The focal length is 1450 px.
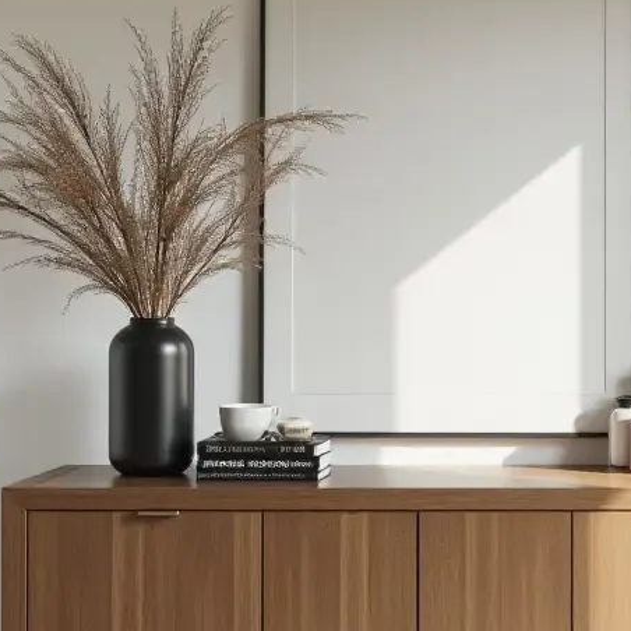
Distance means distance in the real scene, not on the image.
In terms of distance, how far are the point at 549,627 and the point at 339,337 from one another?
2.80 feet

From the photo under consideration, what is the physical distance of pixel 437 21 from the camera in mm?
3391

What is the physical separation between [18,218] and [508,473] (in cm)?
130

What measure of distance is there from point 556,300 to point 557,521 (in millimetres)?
609

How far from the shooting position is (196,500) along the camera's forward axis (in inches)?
119

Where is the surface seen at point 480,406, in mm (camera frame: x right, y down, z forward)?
(389, 215, 3394)

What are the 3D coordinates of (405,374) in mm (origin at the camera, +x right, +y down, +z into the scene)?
(212, 139, 3407)

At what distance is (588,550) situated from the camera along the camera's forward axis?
296 centimetres

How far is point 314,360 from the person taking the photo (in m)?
3.42

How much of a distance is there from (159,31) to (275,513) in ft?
3.95

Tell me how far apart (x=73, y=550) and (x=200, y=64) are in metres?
1.11

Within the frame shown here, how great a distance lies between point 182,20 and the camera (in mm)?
3469

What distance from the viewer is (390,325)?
3409 mm

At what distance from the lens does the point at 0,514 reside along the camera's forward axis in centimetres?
325

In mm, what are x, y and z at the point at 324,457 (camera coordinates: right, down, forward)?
(21, 304, 3131)

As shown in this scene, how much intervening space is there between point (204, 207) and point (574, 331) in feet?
3.00

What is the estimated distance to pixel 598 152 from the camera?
335cm

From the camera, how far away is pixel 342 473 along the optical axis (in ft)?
10.7
